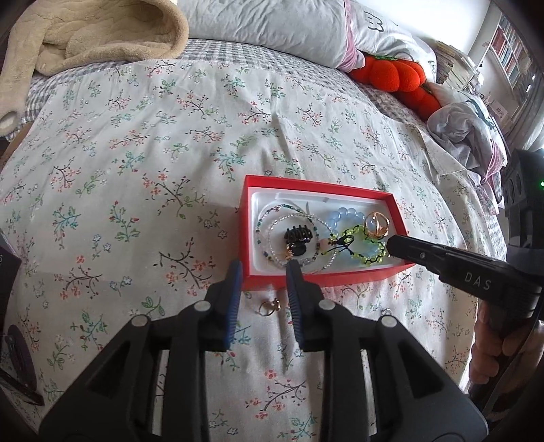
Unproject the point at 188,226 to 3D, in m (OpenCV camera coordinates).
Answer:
(-0.073, 0.012, 0.196)

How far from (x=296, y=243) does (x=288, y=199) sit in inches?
1.85

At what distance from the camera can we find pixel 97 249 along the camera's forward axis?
6.21 inches

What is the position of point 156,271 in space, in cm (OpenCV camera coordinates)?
(-9.5, 5.1, 16.6)

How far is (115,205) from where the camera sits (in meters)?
0.186

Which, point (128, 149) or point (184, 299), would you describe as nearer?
point (184, 299)

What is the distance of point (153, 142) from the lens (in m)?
0.242

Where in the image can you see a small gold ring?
(269, 307)

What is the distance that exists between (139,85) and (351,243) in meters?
0.430

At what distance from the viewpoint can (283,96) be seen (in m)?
0.356

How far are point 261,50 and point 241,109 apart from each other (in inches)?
13.57

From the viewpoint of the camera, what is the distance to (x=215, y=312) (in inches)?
2.84

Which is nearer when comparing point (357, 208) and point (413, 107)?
point (357, 208)

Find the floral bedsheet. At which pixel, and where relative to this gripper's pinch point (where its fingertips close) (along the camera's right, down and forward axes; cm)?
(136, 153), offset (-16.2, -11.3, 9.6)

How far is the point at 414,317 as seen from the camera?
20.4 centimetres

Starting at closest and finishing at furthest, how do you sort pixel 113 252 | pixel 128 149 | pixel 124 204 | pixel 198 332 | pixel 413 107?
pixel 198 332 < pixel 113 252 < pixel 124 204 < pixel 128 149 < pixel 413 107

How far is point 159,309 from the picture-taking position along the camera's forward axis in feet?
0.503

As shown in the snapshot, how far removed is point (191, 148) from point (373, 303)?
0.297 metres

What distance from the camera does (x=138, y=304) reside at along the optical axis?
0.485 ft
